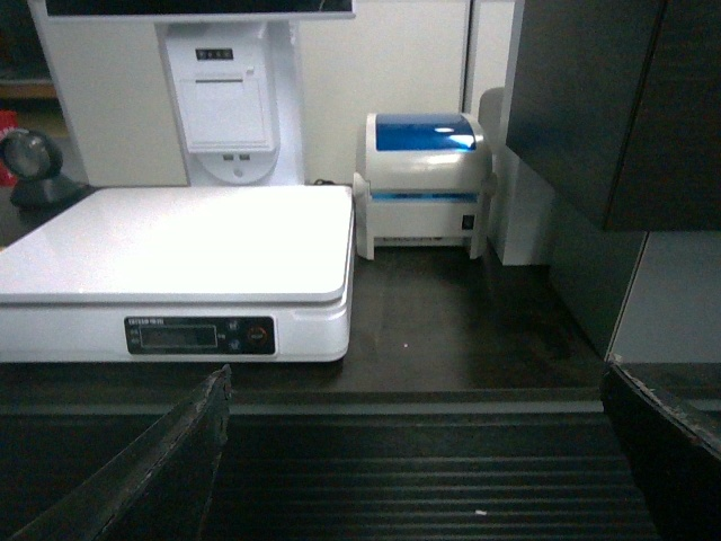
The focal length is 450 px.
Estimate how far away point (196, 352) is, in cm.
39.5
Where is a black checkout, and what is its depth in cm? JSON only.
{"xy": [451, 317], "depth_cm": 50.8}
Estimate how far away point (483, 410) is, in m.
0.419
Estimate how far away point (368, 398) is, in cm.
40.8
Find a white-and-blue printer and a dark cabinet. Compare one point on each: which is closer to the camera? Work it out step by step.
White-and-blue printer: pixel (423, 182), depth: about 56.9 cm
Dark cabinet: pixel (597, 113), depth: about 31.1 cm
Comparison: 31.1 < 56.9
Answer: dark cabinet
